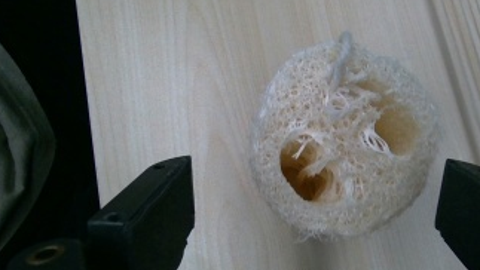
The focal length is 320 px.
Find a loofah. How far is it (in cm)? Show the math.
Location: (344, 131)
Opposite edges: (278, 211), (405, 70)
Apparent size = sqrt((405 - 278)^2 + (211 - 70)^2) = 190 px
Actual size: about 5.8 cm
Depth = focal length * actual size / apparent size = 320 * 5.8 / 190 = 9.8 cm
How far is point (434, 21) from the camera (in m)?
0.188
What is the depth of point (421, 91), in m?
0.099
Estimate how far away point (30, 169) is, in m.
0.266
